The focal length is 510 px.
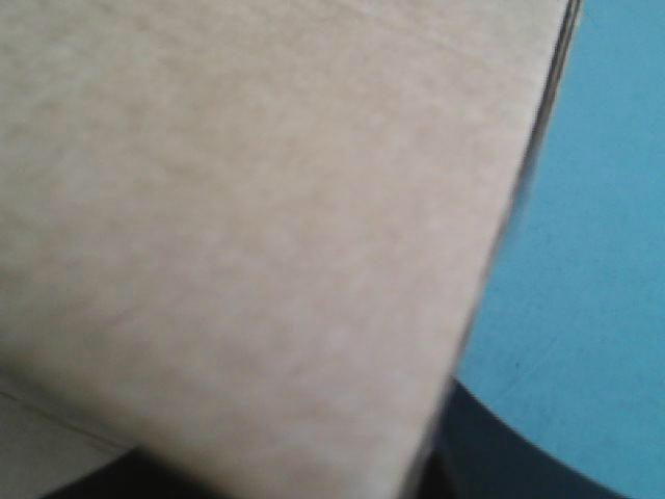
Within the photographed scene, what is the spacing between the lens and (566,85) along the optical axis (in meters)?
0.294

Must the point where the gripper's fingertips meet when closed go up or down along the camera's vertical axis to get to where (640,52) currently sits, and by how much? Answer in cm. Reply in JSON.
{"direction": "up", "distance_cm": 13.5}

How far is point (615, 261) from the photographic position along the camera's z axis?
10.27 inches

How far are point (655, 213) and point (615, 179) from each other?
2.6 centimetres

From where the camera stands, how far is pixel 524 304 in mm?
249

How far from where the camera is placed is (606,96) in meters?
0.295

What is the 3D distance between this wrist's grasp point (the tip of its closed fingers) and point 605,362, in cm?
17.8

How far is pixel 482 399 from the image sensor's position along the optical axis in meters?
0.233

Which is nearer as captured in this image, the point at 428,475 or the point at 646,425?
the point at 428,475

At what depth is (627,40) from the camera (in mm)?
310

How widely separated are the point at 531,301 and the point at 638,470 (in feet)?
0.276

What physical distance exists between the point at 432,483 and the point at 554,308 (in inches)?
8.04

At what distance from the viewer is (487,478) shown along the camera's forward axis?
6.4 centimetres

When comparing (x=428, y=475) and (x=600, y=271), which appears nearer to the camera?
(x=428, y=475)

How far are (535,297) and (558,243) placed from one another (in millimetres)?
32

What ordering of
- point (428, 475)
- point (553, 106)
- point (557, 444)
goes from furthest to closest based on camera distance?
point (553, 106) → point (557, 444) → point (428, 475)

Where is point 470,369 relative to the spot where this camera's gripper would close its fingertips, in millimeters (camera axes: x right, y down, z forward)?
(62, 34, 114)

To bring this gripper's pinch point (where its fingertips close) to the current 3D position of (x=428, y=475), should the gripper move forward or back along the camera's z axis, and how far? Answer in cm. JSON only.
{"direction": "back", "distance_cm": 5.1}

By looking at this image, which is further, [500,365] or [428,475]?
[500,365]

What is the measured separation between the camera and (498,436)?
0.077 meters

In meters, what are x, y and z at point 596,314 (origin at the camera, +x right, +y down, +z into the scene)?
(0.128, 0.043, 0.251)

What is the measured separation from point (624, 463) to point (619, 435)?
1.2 centimetres

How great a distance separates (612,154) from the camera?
28.2 cm

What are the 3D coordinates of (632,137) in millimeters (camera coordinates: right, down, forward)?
(167, -49, 287)

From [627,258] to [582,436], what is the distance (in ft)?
0.300

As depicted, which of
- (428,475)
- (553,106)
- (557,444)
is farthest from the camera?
(553,106)

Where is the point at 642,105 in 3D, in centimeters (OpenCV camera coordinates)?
(17.7, -6.8, 29.5)
